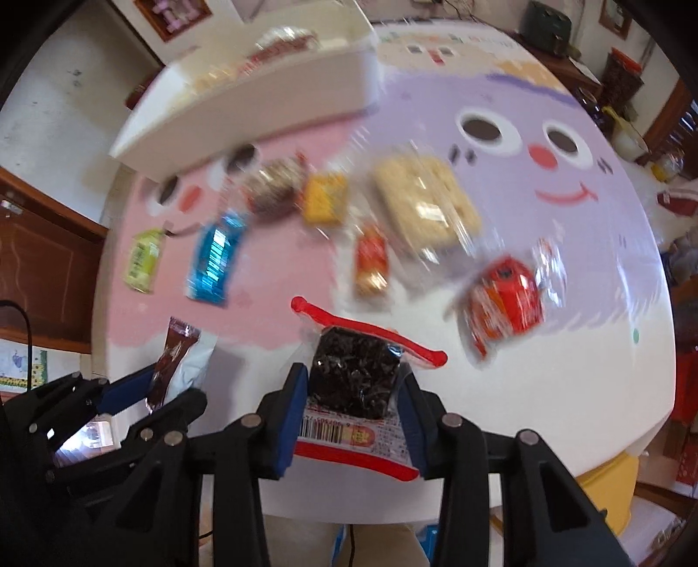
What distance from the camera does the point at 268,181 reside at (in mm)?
175

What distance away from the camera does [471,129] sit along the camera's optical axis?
0.619 ft

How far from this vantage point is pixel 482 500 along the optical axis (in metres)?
0.04

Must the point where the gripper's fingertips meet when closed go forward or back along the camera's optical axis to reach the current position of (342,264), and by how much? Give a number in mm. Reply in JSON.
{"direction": "forward", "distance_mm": 54}

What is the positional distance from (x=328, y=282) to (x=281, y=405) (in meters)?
0.11

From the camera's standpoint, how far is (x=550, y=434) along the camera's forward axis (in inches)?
5.14

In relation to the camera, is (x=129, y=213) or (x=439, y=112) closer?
(x=439, y=112)

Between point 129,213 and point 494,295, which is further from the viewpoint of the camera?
point 129,213

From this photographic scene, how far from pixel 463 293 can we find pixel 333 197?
0.357ft

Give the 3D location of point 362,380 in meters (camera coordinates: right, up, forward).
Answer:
(0.006, -0.037, 0.118)

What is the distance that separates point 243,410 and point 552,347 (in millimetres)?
228

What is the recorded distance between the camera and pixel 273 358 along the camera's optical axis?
180 mm

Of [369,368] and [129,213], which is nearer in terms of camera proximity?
[369,368]

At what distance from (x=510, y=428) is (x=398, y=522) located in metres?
0.10

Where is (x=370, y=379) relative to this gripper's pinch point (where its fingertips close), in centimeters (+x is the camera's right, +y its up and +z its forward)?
(0.8, 0.0, -1.1)

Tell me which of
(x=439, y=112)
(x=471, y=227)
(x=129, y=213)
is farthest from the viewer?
(x=129, y=213)

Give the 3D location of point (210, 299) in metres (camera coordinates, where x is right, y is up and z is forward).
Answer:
(-0.108, 0.001, 0.186)

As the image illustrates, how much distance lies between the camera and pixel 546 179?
167 mm

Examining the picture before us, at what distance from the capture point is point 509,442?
66 mm

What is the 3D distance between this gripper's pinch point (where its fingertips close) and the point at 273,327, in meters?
0.08

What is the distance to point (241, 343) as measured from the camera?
0.19 metres

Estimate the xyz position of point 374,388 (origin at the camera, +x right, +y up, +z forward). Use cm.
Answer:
(1.1, -4.0, 11.7)

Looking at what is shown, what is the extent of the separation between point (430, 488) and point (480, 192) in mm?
216

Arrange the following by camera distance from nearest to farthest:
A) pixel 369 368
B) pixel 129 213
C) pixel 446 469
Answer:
pixel 446 469
pixel 369 368
pixel 129 213

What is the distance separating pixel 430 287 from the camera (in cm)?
16.8

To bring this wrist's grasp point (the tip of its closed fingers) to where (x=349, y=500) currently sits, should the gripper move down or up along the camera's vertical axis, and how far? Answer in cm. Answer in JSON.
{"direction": "down", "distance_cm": 10.3}

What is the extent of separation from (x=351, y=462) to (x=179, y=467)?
0.301ft
